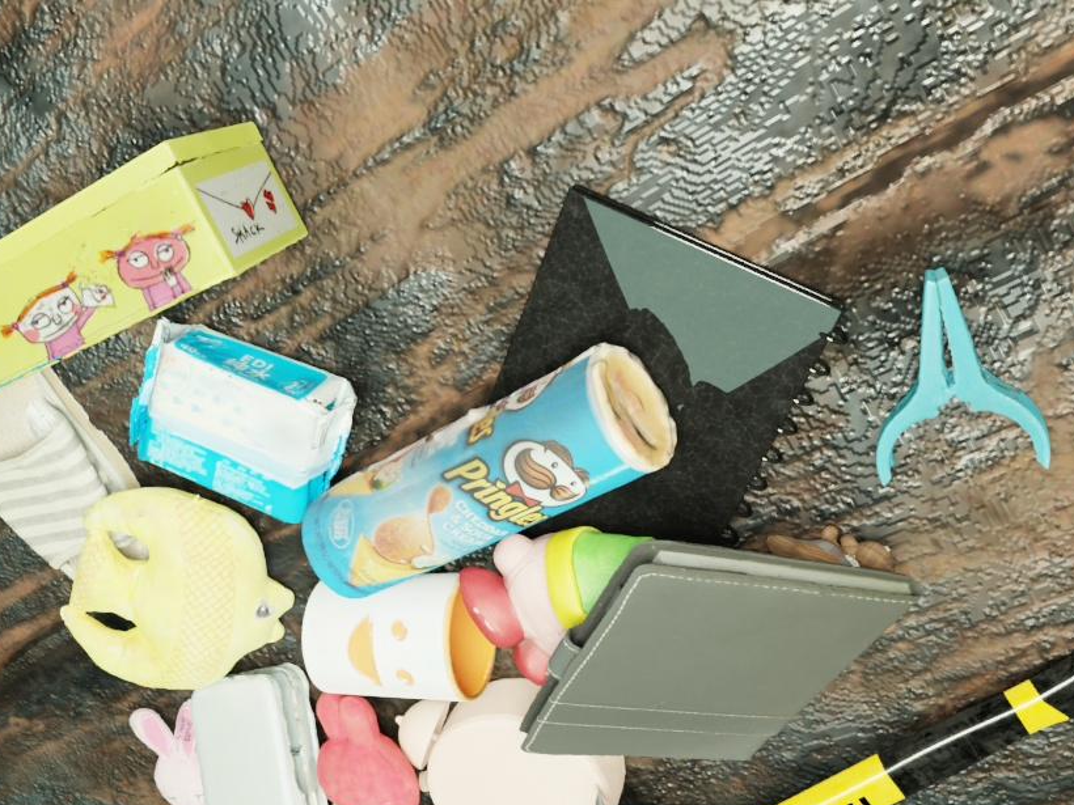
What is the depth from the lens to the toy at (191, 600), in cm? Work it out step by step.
Opposite edges: (62, 606), (293, 605)
True span parallel to the image plane ≈ 16.1 cm
Apparent span = √((293 - 62)² + (606 - 605)²) = 231 px
Focal length ≈ 1200 px
Distance from the camera = focal length · true span / apparent span = 1200 · 16.1 / 231 = 83.6 cm
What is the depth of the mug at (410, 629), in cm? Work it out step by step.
Opposite edges: (300, 648), (496, 649)
True span parallel to the image plane ≈ 12.8 cm
Apparent span = √((496 - 300)² + (649 - 648)²) = 196 px
Distance from the camera = focal length · true span / apparent span = 1200 · 12.8 / 196 = 78.4 cm
